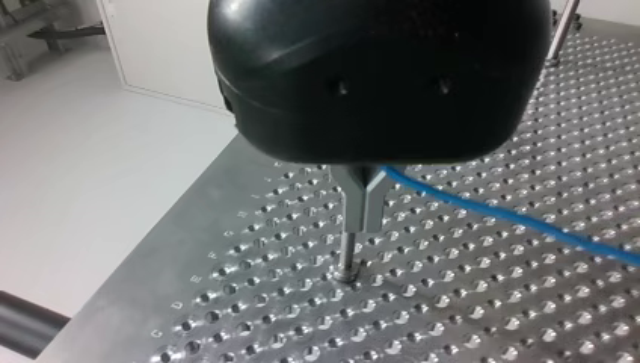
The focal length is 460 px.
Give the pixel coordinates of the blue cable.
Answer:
[515,220]

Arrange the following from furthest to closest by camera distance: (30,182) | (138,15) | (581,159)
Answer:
(138,15)
(30,182)
(581,159)

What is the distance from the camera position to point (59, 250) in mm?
1195

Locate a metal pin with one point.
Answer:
(347, 262)

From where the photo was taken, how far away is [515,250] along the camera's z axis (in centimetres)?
31.6

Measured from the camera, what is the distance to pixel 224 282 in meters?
0.28

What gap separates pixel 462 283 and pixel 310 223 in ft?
0.35

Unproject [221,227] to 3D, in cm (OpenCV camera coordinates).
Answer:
(-7.1, 2.5, 31.6)

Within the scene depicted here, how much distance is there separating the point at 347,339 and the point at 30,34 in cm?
202.7

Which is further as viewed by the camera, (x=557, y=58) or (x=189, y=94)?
(x=189, y=94)

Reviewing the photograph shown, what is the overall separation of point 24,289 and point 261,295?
1090 millimetres

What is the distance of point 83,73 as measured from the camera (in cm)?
182.5

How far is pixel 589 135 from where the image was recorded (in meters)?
0.41

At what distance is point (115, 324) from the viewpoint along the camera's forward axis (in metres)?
0.26

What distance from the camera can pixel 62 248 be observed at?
1.20 m

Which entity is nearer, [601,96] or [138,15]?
[601,96]

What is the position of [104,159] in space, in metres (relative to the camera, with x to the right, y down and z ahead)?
(-0.688, -0.101, 1.449)

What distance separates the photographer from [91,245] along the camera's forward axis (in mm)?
1208

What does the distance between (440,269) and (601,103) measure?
11.61 inches
